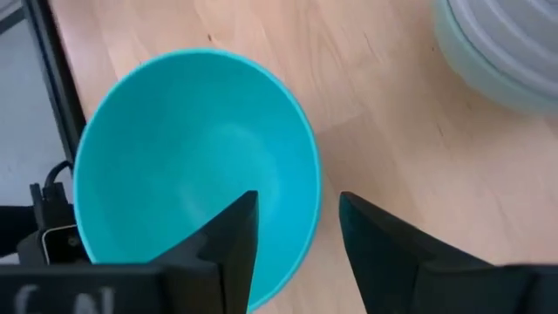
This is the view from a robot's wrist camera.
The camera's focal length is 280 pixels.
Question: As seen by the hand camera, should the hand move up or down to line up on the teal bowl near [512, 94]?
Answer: Camera frame says up.

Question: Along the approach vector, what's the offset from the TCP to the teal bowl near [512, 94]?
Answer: The teal bowl near [512, 94]: 42 mm.

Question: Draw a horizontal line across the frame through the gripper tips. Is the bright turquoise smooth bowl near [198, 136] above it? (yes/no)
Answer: Yes.

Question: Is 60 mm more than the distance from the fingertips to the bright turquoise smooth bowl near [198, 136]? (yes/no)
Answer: no

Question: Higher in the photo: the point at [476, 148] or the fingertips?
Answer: In the photo, the point at [476, 148] appears higher than the fingertips.

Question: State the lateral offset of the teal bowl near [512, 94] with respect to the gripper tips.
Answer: 104 mm right or so.

